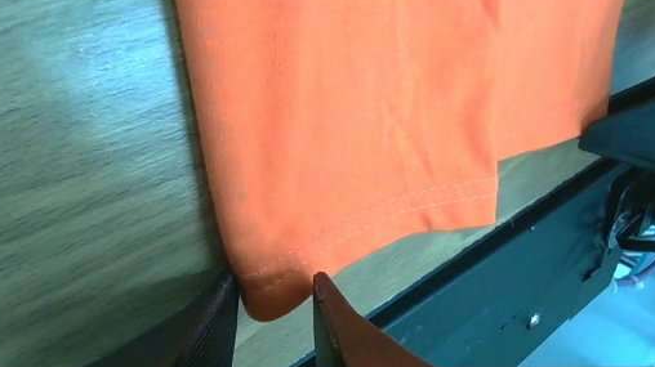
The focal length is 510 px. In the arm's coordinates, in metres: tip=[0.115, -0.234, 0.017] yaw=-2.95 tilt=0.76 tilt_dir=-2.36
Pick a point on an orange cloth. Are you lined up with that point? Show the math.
Orange cloth: at (382, 50)
Where the gripper would land if it went straight down: (270, 282)
Gap right in the image ≈ 0.043 m
Gap up in the image ≈ 0.061 m
Image right, in the arm's axes = (cos(yaw), sin(yaw)) = (cos(-2.95), sin(-2.95)) = (-0.982, -0.190)
Image up, in the arm's axes = (-sin(yaw), cos(yaw)) = (0.190, -0.982)
Move = gap right * image right + gap up * image up = 0.043 * (-0.982, -0.190) + 0.061 * (0.190, -0.982) = (-0.031, -0.068) m
New position = tip + move = (0.115, -0.234) + (-0.031, -0.068) = (0.084, -0.302) m
Distance to move = sqrt((-0.031)^2 + (-0.068)^2) = 0.075 m
Lined up (within 0.02 m)? 0.075 >= 0.02, so no
